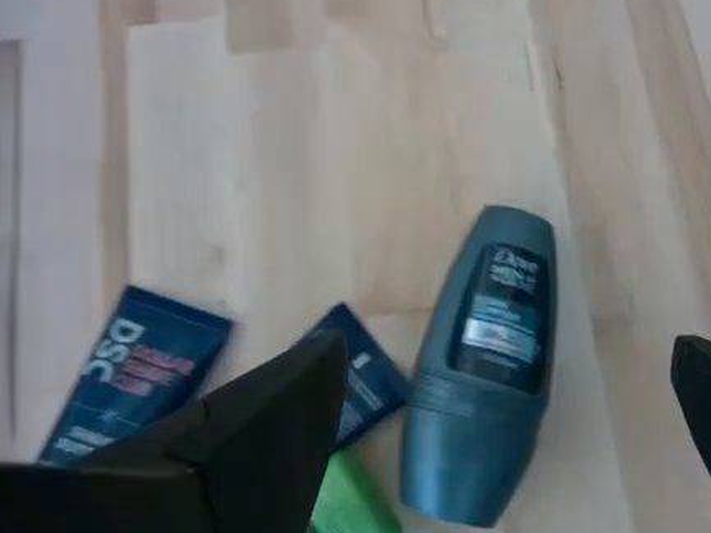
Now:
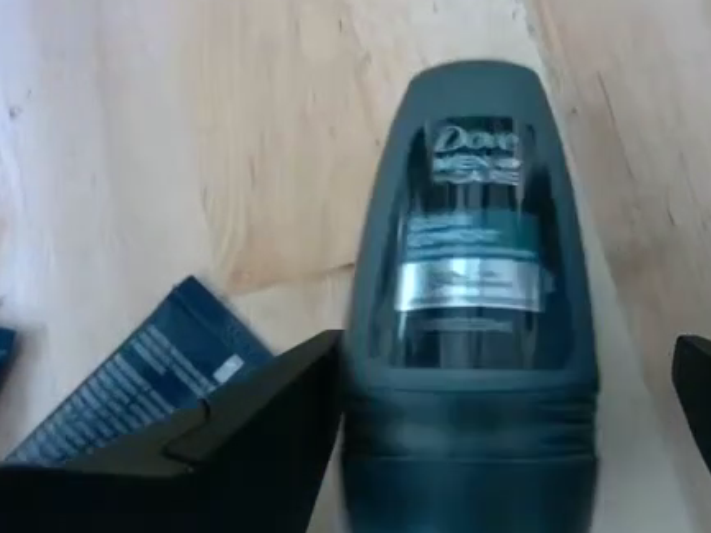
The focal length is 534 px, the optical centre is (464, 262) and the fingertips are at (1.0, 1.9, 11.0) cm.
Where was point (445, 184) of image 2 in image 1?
[497, 282]
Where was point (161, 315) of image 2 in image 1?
[324, 325]
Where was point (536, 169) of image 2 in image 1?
[543, 285]
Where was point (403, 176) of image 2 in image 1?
[474, 268]
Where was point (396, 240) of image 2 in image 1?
[467, 304]
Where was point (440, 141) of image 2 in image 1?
[498, 256]
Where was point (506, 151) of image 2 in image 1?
[531, 273]
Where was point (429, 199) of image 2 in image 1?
[487, 287]
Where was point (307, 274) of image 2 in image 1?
[411, 309]
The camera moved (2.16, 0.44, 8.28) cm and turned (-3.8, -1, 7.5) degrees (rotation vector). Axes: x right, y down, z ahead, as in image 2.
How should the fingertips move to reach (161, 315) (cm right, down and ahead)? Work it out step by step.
Same point in image 1: (324, 325)
Lens distortion: small
With the camera's turn undone = (324, 325) rotated by (3.8, 1, -7.5) degrees = (342, 306)
Parallax in x = 342 − 161 = 181 px
Pixels from centre = 342 − 464 = -122 px
Depth = (focal length × move right − pixels from centre × move ahead) ÷ parallax = (534 × 2.16 − (-122) × 8.28) ÷ 181 = (1153.44 − (-1010.16)) ÷ 181 = 2163.6 ÷ 181 = 12.0 cm
Right of the camera = (x − centre x) × depth ÷ focal length = (161 − 464) × 12.0 ÷ 534 = -6.8 cm
Down from the camera = (y − centre y) × depth ÷ focal length = (315 − 262) × 12.0 ÷ 534 = 1.2 cm
From the fingertips = (right, down, depth) − fingertips = (-6.8, 1.2, 12.0) − (1.0, 1.9, 11.0) = (-7.8, -0.7, 1.0) cm
Would the fingertips close on that exact spot? no
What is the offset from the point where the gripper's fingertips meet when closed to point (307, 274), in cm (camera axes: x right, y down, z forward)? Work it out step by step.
Same point in image 1: (411, 309)
Lens distortion: small
With the camera's turn undone = (411, 309) rotated by (3.8, 1, -7.5) degrees = (425, 279)
Parallax in x = 425 − 307 = 118 px
Pixels from centre = 425 − 464 = -39 px
Depth = (focal length × move right − pixels from centre × move ahead) ÷ parallax = (534 × 2.16 − (-39) × 8.28) ÷ 118 = (1153.44 − (-322.92)) ÷ 118 = 1476.36 ÷ 118 = 12.5 cm
Right of the camera = (x − centre x) × depth ÷ focal length = (307 − 464) × 12.5 ÷ 534 = -3.7 cm
Down from the camera = (y − centre y) × depth ÷ focal length = (274 − 262) × 12.5 ÷ 534 = 0.3 cm
From the fingertips = (right, down, depth) − fingertips = (-3.7, 0.3, 12.5) − (1.0, 1.9, 11.0) = (-4.7, -1.6, 1.5) cm
Would the fingertips close on that exact spot? no
